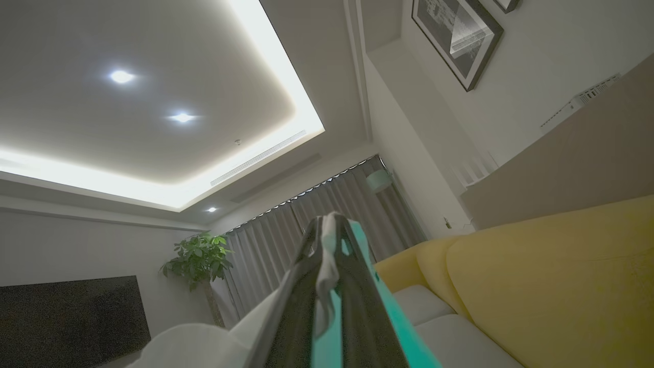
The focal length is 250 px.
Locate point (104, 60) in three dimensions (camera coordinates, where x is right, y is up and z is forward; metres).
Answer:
(-1.412, 0.914, 1.524)

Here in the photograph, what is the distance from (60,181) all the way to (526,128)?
11.269ft

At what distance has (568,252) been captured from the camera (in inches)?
16.63

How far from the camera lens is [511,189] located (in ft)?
3.210

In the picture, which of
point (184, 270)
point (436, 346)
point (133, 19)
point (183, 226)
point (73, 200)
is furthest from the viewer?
point (183, 226)

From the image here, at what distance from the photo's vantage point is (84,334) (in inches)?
73.81

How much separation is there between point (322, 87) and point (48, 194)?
8.720 feet

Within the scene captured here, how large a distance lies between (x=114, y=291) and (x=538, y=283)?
3.074 meters

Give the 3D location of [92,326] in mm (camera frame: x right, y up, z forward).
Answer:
(-1908, -986, 1955)

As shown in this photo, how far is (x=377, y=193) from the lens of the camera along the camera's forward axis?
3648mm

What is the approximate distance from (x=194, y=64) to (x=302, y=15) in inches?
33.28

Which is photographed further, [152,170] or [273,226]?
[273,226]

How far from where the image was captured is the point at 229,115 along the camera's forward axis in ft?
7.766

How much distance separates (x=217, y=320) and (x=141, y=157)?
208.1cm

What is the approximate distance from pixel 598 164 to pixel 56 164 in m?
3.322

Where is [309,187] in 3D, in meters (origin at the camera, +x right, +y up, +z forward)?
(-0.271, 0.259, 3.860)

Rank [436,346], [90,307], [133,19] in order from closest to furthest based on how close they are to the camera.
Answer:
[436,346]
[133,19]
[90,307]

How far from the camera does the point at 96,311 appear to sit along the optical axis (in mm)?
2050

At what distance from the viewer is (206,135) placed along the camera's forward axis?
2476 mm

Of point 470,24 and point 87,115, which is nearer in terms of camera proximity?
point 470,24

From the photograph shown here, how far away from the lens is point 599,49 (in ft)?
2.180

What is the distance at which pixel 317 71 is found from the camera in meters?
2.212

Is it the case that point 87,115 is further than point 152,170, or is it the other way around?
point 152,170
